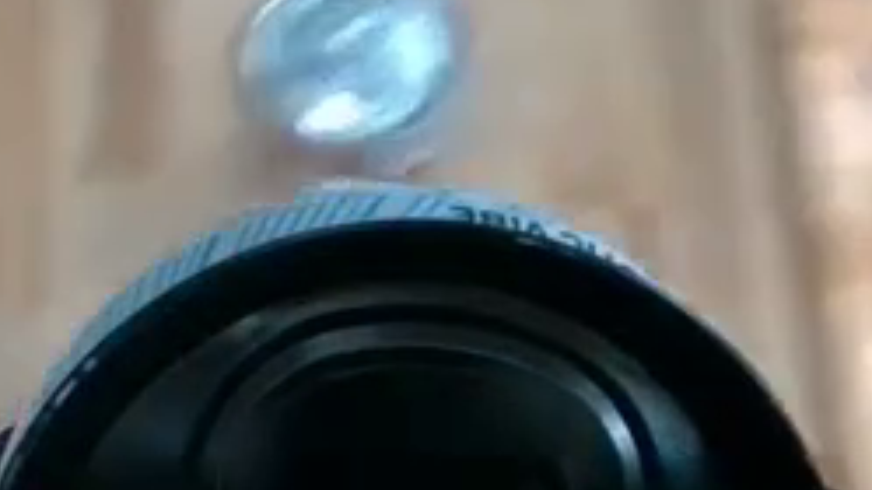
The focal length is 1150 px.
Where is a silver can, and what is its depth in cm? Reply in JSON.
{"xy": [358, 40], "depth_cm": 29.9}
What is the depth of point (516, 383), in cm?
7.0
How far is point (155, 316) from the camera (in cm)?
6.9
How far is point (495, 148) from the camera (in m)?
0.42
